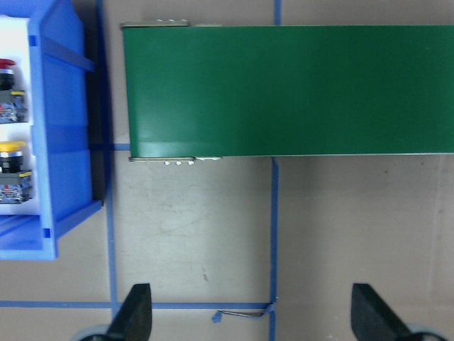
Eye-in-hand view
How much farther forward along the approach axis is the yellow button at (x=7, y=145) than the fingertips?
24.9 centimetres

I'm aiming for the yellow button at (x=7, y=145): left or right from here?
left

